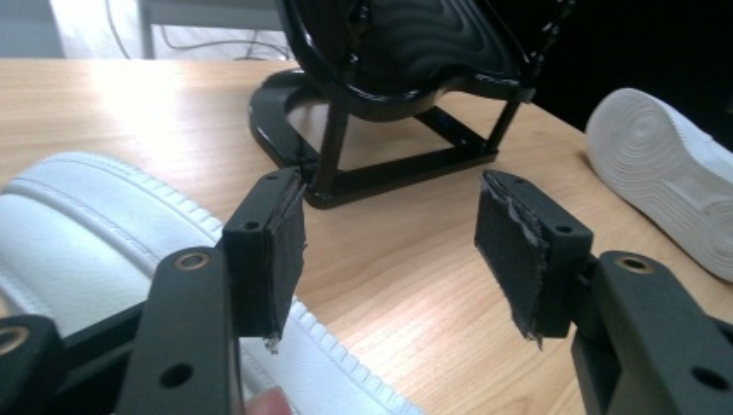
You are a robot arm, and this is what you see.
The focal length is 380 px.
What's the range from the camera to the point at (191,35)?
Around 83.5in.
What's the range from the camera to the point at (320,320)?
Around 9.2in.
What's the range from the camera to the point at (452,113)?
Around 21.6in.
